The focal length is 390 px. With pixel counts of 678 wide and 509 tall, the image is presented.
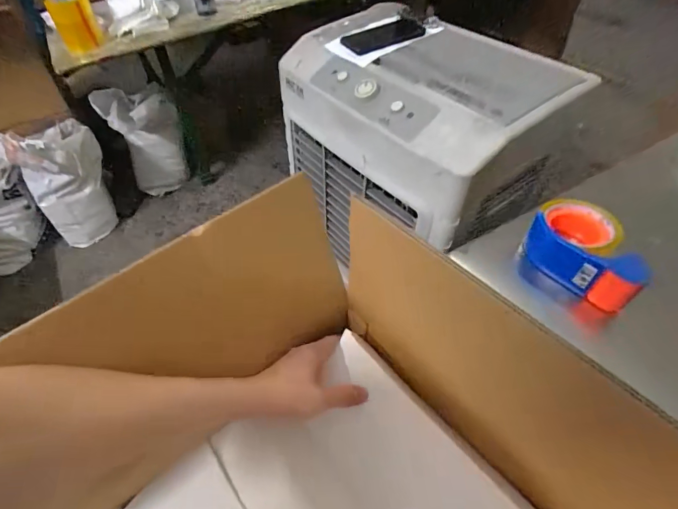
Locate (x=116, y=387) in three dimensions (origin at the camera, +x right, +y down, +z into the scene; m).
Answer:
(-0.193, 0.114, 0.320)

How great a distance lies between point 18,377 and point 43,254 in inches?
59.55

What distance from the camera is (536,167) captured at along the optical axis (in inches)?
28.42

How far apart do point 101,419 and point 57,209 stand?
1.365 meters

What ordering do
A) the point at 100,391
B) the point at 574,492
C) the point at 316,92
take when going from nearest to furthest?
the point at 100,391
the point at 574,492
the point at 316,92

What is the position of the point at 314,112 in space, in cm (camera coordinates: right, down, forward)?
(-5.2, -28.9, 77.5)

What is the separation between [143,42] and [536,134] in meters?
1.245

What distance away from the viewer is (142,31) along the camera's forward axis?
121.8 centimetres

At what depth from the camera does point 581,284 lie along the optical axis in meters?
0.518

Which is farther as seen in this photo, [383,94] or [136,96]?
[136,96]

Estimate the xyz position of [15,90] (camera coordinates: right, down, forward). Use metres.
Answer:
(-1.264, -0.642, 1.355)

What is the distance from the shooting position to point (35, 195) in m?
1.301

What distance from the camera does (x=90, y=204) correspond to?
140.8cm

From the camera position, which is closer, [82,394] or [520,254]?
[82,394]

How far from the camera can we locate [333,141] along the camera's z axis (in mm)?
793

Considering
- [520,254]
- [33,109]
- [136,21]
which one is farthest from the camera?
[33,109]

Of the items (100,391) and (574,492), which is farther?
(574,492)

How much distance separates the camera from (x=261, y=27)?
137.1 cm

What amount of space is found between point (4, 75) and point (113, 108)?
492mm

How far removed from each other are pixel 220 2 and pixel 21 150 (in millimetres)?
834

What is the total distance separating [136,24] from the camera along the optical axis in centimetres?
120.5

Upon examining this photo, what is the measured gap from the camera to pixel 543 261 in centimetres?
54.4

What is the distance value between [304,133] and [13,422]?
0.707 metres
